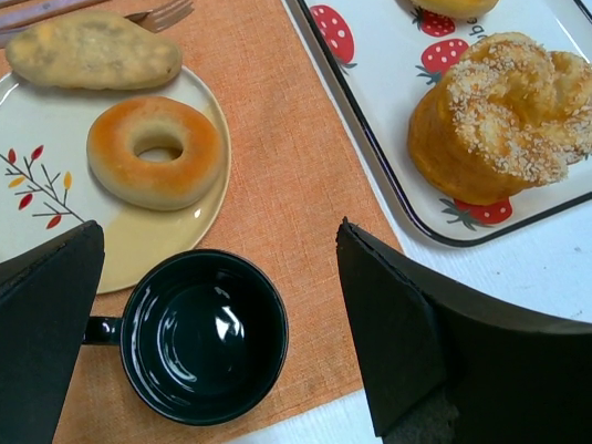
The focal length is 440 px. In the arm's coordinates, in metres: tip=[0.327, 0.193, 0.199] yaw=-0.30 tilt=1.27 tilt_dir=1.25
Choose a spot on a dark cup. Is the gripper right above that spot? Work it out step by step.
Dark cup: pixel (199, 333)
Spot straight below the gripper: (209, 295)
Gap right in the image ≈ -0.005 m
Gap up in the image ≈ -0.026 m
Image right, in the arm's axes = (cos(yaw), sin(yaw)) = (cos(-0.30), sin(-0.30)) = (0.955, -0.296)
Image up, in the arm's axes = (-sin(yaw), cos(yaw)) = (0.296, 0.955)
Move = gap right · image right + gap up · image up = -0.005 · (0.955, -0.296) + (-0.026) · (0.296, 0.955) = (-0.012, -0.023) m
Goal = tip + move = (0.327, 0.193) + (-0.012, -0.023) = (0.315, 0.170) m
Length of the move = √((-0.012)² + (-0.023)²) = 0.026 m
Lined up (within 0.02 m)? 0.026 ≥ 0.02, so no
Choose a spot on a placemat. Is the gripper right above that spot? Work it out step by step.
Placemat: pixel (298, 178)
Spot straight below the gripper: (209, 295)
Gap right in the image ≈ 0.066 m
Gap up in the image ≈ 0.090 m
Image right, in the arm's axes = (cos(yaw), sin(yaw)) = (cos(-0.30), sin(-0.30)) = (0.955, -0.296)
Image up, in the arm's axes = (-sin(yaw), cos(yaw)) = (0.296, 0.955)
Move = gap right · image right + gap up · image up = 0.066 · (0.955, -0.296) + 0.090 · (0.296, 0.955) = (0.090, 0.066) m
Goal = tip + move = (0.327, 0.193) + (0.090, 0.066) = (0.417, 0.259) m
Length of the move = √(0.090² + 0.066²) = 0.112 m
Lined up (within 0.02 m)? 0.112 ≥ 0.02, so no
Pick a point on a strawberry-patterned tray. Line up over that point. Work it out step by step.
Strawberry-patterned tray: pixel (386, 50)
Spot straight below the gripper: (209, 295)
Gap right in the image ≈ 0.158 m
Gap up in the image ≈ 0.225 m
Image right, in the arm's axes = (cos(yaw), sin(yaw)) = (cos(-0.30), sin(-0.30)) = (0.955, -0.296)
Image up, in the arm's axes = (-sin(yaw), cos(yaw)) = (0.296, 0.955)
Move = gap right · image right + gap up · image up = 0.158 · (0.955, -0.296) + 0.225 · (0.296, 0.955) = (0.217, 0.168) m
Goal = tip + move = (0.327, 0.193) + (0.217, 0.168) = (0.544, 0.361) m
Length of the move = √(0.217² + 0.168²) = 0.274 m
Lined up before the move (within 0.02 m)? 0.274 ≥ 0.02, so no
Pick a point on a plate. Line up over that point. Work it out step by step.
Plate: pixel (24, 184)
Spot straight below the gripper: (209, 295)
Gap right in the image ≈ -0.142 m
Gap up in the image ≈ 0.079 m
Image right, in the arm's axes = (cos(yaw), sin(yaw)) = (cos(-0.30), sin(-0.30)) = (0.955, -0.296)
Image up, in the arm's axes = (-sin(yaw), cos(yaw)) = (0.296, 0.955)
Move = gap right · image right + gap up · image up = -0.142 · (0.955, -0.296) + 0.079 · (0.296, 0.955) = (-0.112, 0.117) m
Goal = tip + move = (0.327, 0.193) + (-0.112, 0.117) = (0.215, 0.310) m
Length of the move = √((-0.112)² + 0.117²) = 0.162 m
Lined up before the move (within 0.02 m)? 0.162 ≥ 0.02, so no
